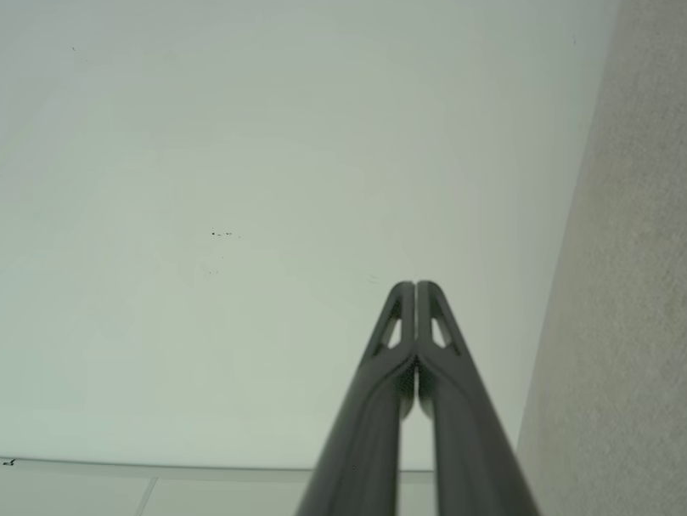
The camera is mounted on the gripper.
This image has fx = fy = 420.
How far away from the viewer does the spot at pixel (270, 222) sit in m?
around 0.701 metres
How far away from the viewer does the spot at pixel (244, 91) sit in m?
around 0.593 metres
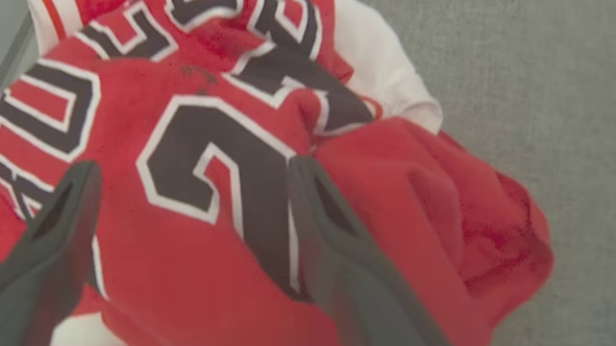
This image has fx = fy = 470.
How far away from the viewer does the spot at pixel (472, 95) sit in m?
around 0.244 metres
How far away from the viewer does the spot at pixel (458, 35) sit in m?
around 0.260 metres
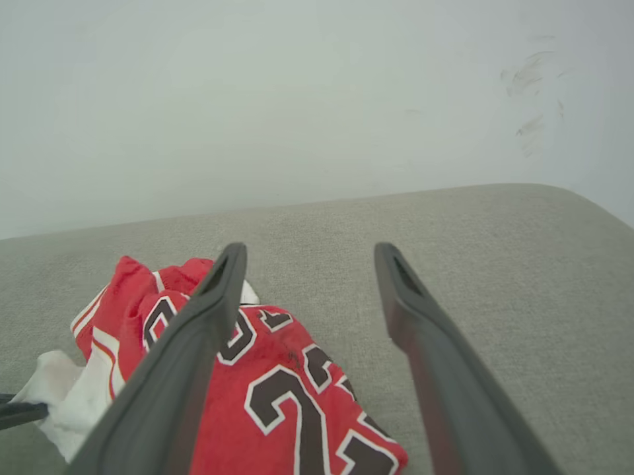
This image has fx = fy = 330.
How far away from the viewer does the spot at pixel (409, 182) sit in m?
around 0.637 metres
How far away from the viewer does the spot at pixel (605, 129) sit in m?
around 0.572 metres
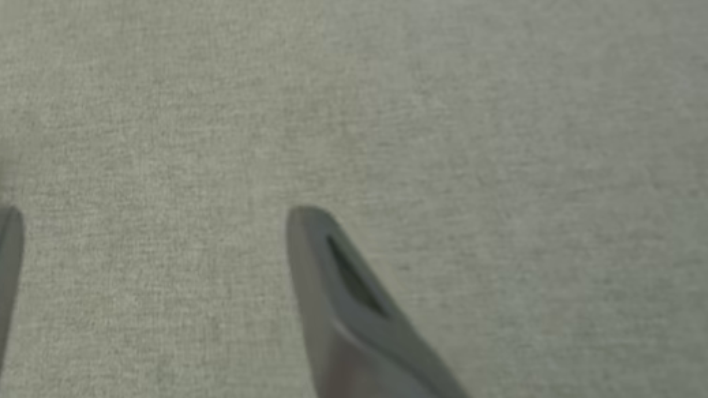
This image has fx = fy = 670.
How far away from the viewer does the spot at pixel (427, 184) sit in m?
around 0.239 metres
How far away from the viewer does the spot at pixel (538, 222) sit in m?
around 0.235 metres
